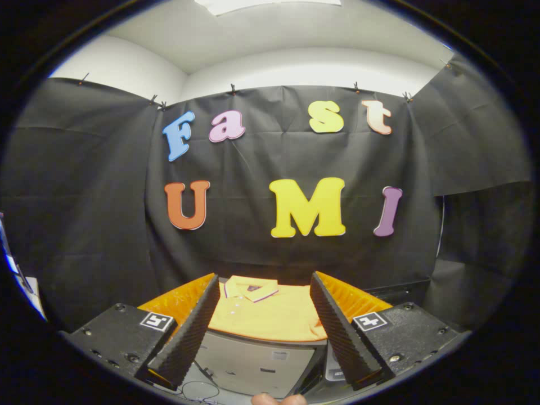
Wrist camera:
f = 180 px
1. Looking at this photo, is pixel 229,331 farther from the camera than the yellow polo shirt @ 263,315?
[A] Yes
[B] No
[B]
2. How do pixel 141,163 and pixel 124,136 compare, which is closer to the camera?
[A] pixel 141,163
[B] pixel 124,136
[B]
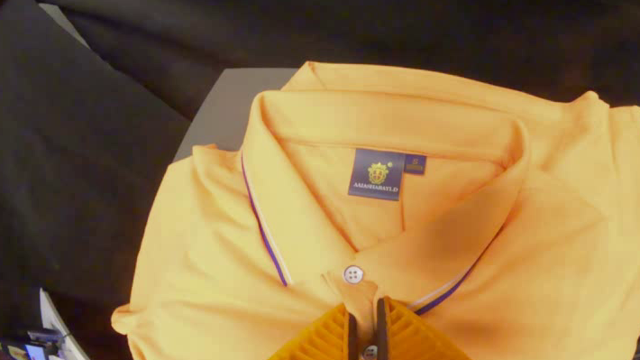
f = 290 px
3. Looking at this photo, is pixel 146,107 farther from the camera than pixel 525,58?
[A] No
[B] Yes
[B]
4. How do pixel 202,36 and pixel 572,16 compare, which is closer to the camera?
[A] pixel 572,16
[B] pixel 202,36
[A]
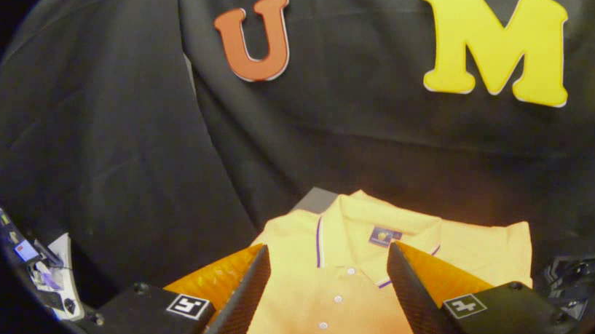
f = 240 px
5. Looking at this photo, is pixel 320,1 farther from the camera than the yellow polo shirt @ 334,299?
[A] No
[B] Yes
[B]
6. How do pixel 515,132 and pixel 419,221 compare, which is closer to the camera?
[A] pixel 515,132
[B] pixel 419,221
[B]
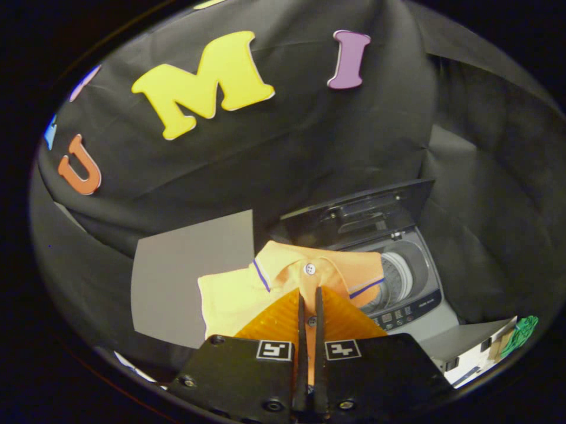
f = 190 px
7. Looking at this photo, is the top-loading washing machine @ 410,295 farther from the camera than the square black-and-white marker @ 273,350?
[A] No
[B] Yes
[B]
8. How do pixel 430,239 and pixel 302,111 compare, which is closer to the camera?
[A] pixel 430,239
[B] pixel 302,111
[B]
